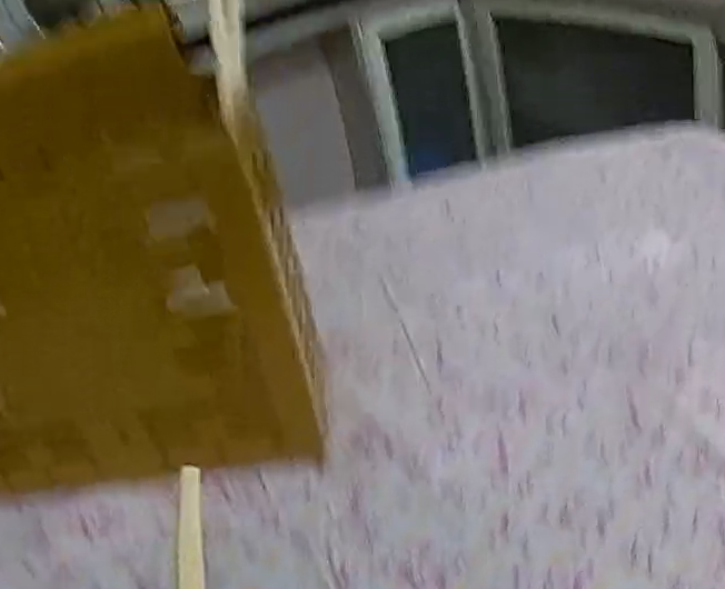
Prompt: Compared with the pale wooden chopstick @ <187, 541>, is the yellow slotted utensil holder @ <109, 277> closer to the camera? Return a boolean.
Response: false

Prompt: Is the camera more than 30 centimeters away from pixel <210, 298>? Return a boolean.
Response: false

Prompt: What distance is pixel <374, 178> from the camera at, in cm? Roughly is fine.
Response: 140 centimeters

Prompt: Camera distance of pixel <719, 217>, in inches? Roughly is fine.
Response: 14 inches

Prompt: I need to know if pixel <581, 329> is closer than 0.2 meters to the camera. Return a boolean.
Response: false

